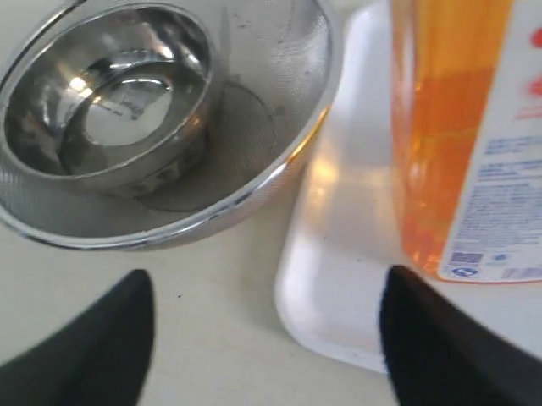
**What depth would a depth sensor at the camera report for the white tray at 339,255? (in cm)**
23.5cm

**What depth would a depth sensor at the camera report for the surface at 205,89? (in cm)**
23.0cm

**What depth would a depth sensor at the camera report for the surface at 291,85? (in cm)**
28.0cm

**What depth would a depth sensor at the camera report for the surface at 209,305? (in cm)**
23.6cm

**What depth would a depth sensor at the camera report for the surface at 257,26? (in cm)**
29.7cm

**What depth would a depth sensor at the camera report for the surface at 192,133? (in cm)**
23.0cm

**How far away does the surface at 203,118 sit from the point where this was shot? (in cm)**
23.3cm

